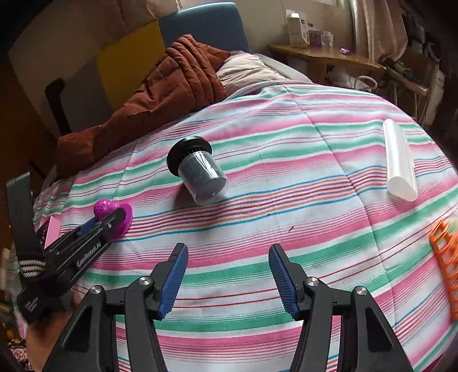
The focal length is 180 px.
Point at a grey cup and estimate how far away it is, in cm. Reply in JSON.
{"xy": [200, 171], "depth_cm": 17.1}
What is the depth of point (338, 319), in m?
0.098
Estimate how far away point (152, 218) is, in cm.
20.1
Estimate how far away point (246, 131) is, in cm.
25.4
